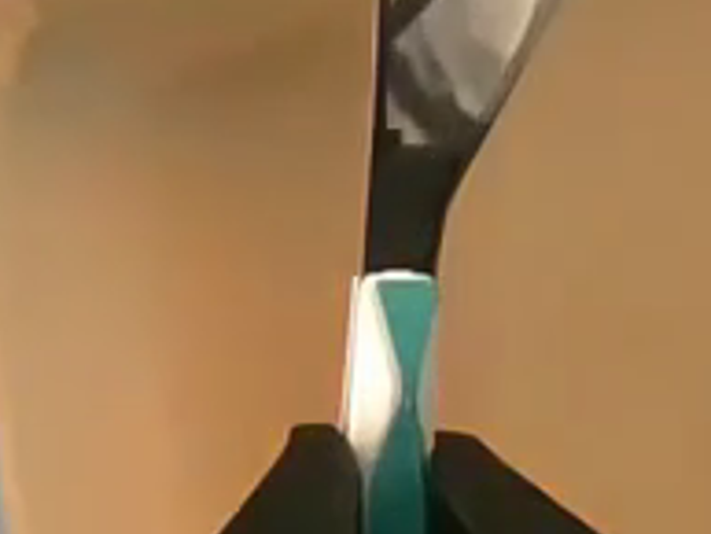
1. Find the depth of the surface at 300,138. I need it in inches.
11.3 inches
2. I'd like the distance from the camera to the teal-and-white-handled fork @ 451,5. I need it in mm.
98 millimetres
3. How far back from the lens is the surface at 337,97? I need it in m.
0.285 metres
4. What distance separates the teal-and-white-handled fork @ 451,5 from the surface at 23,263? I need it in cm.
17.2 centimetres
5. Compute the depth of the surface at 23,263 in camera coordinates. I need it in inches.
9.9 inches
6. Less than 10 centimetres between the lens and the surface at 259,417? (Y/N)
N
